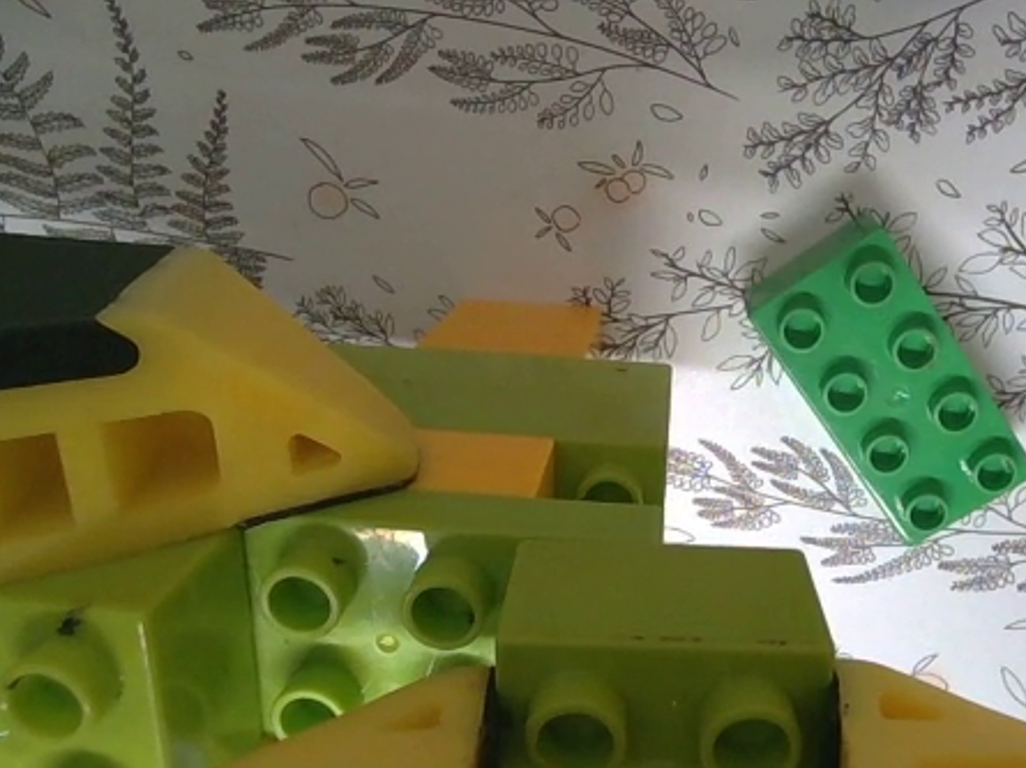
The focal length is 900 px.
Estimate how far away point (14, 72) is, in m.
0.190
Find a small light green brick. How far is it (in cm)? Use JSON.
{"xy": [849, 321], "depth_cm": 17.9}
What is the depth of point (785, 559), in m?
0.096
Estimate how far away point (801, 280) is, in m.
0.177
